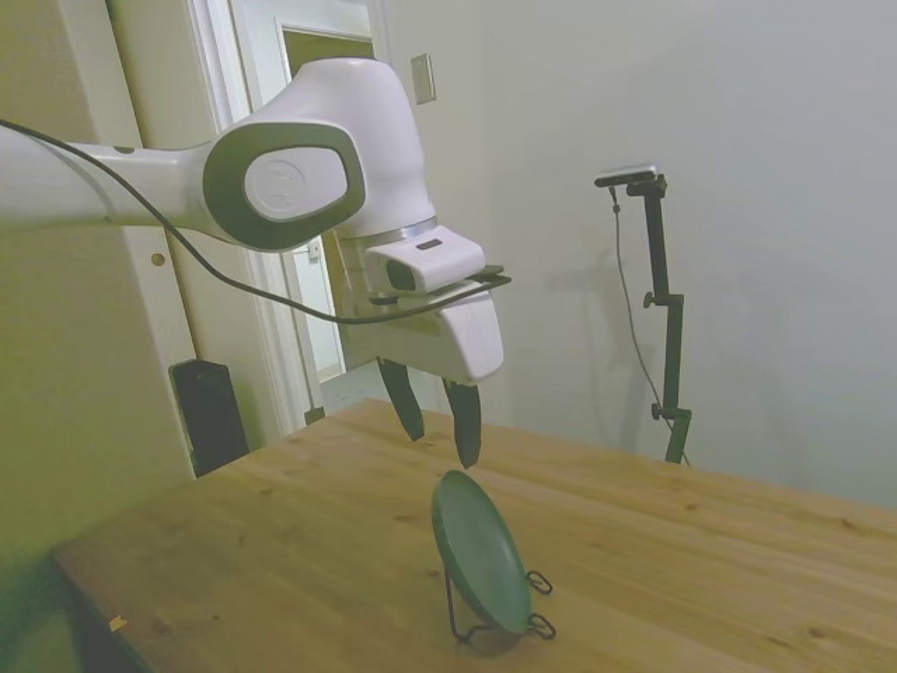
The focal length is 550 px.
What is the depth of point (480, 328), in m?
0.417
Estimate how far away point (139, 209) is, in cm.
43.9
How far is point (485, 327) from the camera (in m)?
0.420
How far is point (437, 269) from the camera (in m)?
0.402
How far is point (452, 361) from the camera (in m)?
0.429
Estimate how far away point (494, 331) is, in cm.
42.5
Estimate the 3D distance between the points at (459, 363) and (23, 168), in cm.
33.0
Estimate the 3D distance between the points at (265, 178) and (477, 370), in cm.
20.1
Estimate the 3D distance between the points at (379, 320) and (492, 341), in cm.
12.8
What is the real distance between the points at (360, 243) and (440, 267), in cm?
7.3
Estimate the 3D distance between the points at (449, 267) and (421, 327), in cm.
6.8
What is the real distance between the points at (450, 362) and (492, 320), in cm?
4.7
